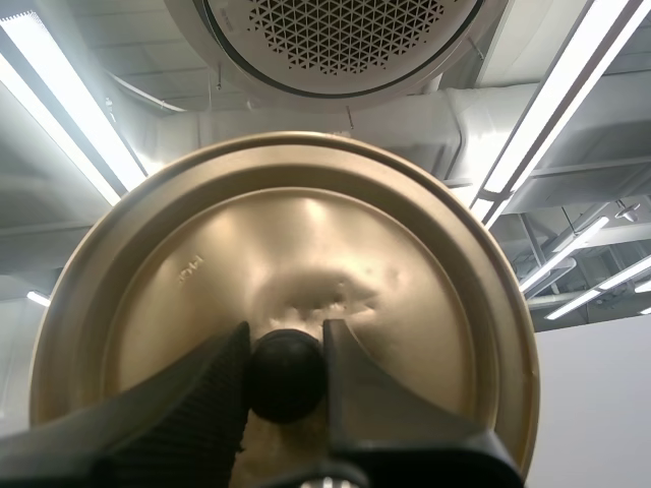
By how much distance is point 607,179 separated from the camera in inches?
92.04

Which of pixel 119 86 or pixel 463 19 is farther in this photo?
pixel 119 86

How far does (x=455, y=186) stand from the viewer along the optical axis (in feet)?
7.023

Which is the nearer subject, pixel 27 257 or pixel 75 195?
pixel 75 195

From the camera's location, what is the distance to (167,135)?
1.837 m

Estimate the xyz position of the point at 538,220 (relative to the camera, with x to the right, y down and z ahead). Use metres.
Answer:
(1.880, -0.208, 3.596)

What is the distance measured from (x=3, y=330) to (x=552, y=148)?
13.234 feet

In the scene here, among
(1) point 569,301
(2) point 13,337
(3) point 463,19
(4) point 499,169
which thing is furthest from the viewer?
(1) point 569,301

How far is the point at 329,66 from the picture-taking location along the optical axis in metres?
1.173

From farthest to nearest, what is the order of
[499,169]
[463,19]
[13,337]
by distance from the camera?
[13,337], [499,169], [463,19]

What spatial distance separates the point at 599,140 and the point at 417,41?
1430mm

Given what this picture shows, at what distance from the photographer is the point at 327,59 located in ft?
3.756

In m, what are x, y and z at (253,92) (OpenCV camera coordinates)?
(-0.258, -0.493, 1.288)

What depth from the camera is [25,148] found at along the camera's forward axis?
172.4 cm

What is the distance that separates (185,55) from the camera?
6.434 ft

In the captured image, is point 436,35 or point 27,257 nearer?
point 436,35

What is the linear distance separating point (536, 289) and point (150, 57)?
421.0 cm

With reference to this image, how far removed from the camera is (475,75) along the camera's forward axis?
1.996 m

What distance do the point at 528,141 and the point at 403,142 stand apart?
1.775 ft

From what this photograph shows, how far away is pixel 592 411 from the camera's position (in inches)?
16.74

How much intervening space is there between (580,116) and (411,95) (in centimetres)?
82.8

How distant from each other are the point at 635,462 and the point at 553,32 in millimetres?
2038

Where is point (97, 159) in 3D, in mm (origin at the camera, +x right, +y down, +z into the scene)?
(-977, -347, 1625)
